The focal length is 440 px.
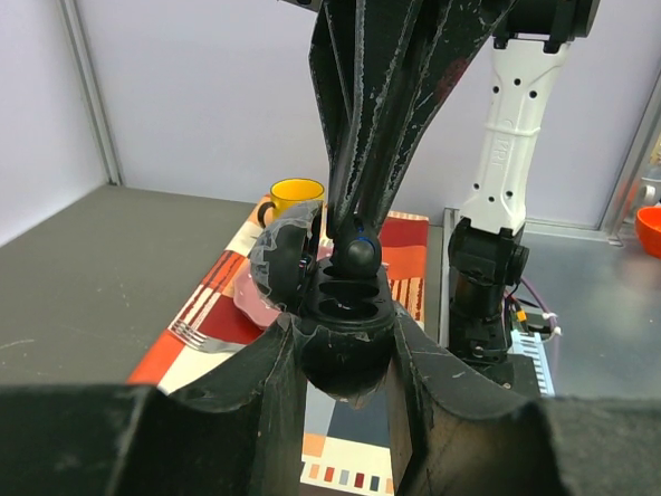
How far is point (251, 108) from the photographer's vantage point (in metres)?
0.84

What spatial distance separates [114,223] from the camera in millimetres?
795

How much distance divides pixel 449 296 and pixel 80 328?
489mm

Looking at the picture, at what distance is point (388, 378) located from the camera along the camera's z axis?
0.08 meters

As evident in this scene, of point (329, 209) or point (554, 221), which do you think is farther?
point (554, 221)

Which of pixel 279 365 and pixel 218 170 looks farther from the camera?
pixel 218 170

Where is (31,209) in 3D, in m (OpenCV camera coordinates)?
(-0.545, -0.070, 0.805)

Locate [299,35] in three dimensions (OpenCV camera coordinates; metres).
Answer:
(-0.052, -0.363, 0.749)

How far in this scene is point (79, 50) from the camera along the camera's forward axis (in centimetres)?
84.6

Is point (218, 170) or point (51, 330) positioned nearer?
point (51, 330)

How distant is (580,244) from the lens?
29.58 inches

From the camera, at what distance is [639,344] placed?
54.2 centimetres

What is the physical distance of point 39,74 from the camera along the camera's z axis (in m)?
0.79

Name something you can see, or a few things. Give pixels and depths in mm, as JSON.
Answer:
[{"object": "lid", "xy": [284, 255], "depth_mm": 105}, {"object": "black charging case", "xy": [342, 366], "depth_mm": 90}]

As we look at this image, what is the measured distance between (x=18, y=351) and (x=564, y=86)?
859 millimetres

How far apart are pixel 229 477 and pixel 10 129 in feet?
3.02

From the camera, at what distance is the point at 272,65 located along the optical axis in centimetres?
78.6
